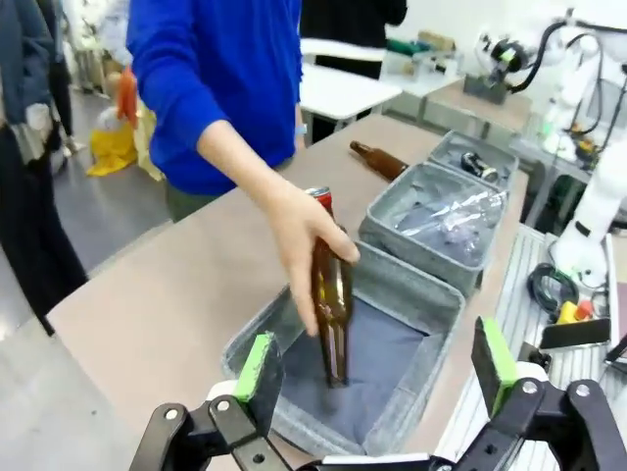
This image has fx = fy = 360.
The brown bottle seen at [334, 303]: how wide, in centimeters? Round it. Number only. 4
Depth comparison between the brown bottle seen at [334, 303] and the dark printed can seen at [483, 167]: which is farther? dark printed can
